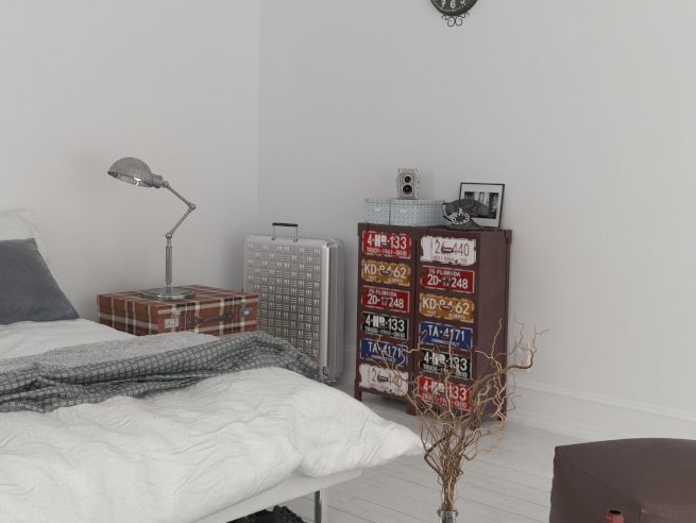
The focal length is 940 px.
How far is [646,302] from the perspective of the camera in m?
4.19

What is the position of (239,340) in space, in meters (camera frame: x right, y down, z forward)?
(-0.37, 0.27, 3.20)

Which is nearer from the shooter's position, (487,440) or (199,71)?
(487,440)

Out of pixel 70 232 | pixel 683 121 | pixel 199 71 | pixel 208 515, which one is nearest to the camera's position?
pixel 208 515

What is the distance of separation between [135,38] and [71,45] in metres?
0.40

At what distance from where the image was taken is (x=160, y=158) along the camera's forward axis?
5.21m

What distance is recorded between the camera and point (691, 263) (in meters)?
4.04

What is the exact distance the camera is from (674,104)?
4039 millimetres

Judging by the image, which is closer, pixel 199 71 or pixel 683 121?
pixel 683 121

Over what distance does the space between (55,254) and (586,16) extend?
9.29 feet

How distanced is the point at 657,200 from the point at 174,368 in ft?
7.43

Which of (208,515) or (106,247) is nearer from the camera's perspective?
(208,515)

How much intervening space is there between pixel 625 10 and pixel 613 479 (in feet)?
7.55

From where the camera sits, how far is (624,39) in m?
4.16

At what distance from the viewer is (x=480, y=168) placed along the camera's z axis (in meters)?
4.70

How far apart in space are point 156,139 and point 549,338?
2361mm

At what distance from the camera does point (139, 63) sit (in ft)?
16.6

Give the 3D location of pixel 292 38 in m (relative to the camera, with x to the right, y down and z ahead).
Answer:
(-0.33, -1.31, 5.50)

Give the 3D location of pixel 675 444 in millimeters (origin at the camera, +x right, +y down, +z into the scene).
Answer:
(967, 541, 2863)

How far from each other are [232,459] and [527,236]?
2372 mm

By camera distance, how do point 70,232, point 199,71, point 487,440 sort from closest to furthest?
point 487,440 → point 70,232 → point 199,71

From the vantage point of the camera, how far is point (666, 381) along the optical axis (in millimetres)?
4152

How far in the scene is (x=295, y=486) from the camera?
115 inches
